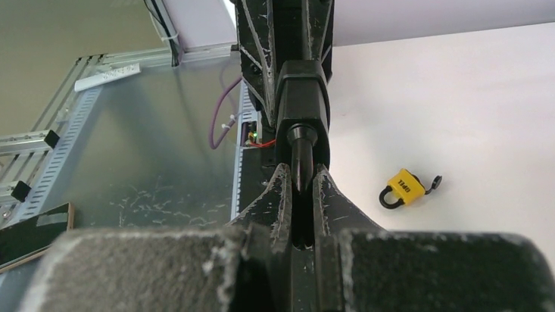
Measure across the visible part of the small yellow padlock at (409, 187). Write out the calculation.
Physical span ≈ 4.7 cm
Opposite edges: (401, 170), (415, 199)
Span in the image = √((415 - 401)² + (199 - 170)²) = 32 px
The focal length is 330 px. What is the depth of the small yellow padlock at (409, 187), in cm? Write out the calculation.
Distance from the camera = focal length × physical span / span in the image = 330 × 4.7 / 32 = 48.5 cm
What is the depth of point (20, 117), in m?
0.725
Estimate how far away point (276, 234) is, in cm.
7.4
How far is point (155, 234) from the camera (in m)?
0.035
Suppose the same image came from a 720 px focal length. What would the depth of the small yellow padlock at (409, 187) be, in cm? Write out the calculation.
Distance from the camera = focal length × physical span / span in the image = 720 × 4.7 / 32 = 105.8 cm
